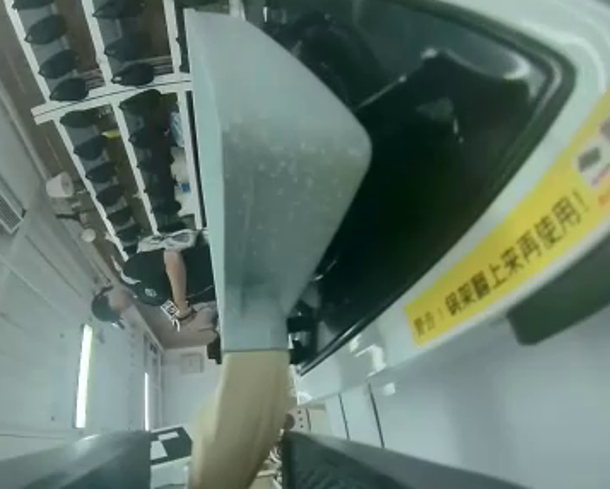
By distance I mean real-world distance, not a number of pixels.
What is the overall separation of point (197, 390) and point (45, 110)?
14.541 ft

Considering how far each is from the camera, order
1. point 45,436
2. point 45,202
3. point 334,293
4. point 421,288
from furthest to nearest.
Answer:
1. point 45,202
2. point 45,436
3. point 334,293
4. point 421,288

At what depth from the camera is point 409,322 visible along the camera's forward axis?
0.088 m

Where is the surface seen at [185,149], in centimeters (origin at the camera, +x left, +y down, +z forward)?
(84.2, -75.2, 180.5)

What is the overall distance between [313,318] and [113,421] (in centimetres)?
472.4

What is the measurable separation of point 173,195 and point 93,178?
673mm

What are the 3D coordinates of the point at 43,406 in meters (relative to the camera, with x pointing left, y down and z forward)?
(2.544, 1.535, 1.335)

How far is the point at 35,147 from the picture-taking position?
1.572 m

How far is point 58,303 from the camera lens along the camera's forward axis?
6.778 ft

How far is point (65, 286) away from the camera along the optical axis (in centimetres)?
228.7

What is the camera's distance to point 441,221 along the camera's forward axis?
0.078 metres

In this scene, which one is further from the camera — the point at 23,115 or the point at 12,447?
the point at 23,115

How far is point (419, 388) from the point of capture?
0.593ft

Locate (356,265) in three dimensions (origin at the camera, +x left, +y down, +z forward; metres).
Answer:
(-0.024, 0.009, 0.123)

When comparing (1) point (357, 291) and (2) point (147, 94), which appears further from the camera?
(2) point (147, 94)

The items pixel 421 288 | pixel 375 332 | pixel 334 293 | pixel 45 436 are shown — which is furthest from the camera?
pixel 45 436

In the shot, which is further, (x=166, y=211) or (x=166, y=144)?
(x=166, y=211)

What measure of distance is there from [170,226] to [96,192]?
748mm

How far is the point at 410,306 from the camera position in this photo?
0.088 m

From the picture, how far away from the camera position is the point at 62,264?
229.1 cm

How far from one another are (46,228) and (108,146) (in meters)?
1.615

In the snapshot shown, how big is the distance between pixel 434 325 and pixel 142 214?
259.5cm

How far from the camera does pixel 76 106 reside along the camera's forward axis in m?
1.180
